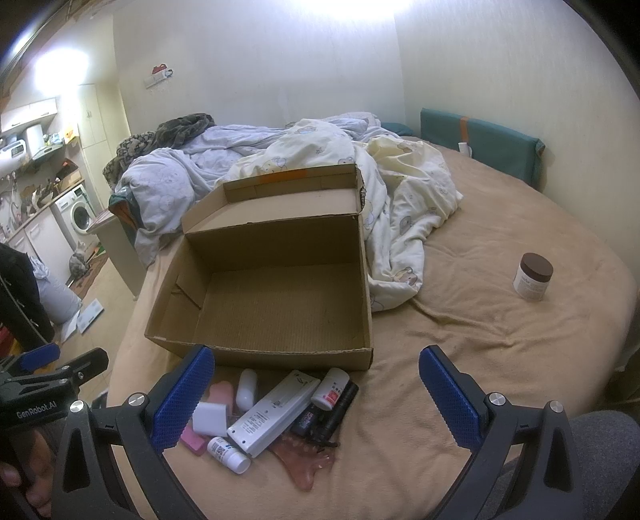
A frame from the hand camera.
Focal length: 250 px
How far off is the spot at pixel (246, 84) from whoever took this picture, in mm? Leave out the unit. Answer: 1262
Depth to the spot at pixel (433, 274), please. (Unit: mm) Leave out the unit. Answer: 395
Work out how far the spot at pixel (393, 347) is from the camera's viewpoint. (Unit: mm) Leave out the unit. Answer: 311
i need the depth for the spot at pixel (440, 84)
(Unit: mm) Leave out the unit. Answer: 1046
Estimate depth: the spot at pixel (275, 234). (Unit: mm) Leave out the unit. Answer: 353
